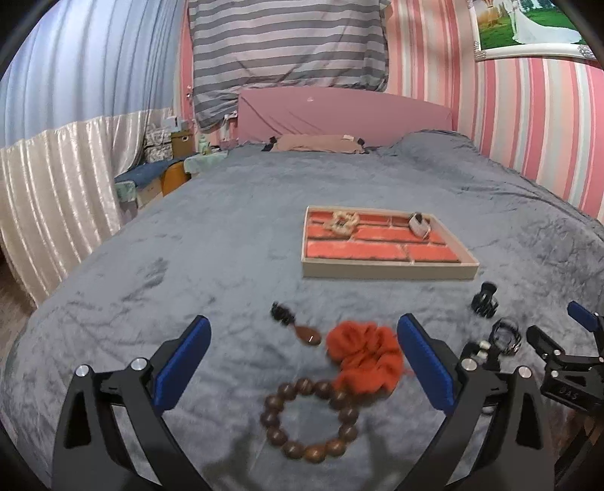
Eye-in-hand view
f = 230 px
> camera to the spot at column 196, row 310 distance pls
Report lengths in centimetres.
The depth of the spot at column 196, row 310 is 30.3 cm.
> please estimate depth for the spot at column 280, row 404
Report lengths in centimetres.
The spot at column 280, row 404 appears at a camera distance of 19.1 cm.
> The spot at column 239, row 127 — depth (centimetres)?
The camera's distance to the spot at column 239, row 127 comes out to 182.4 cm.
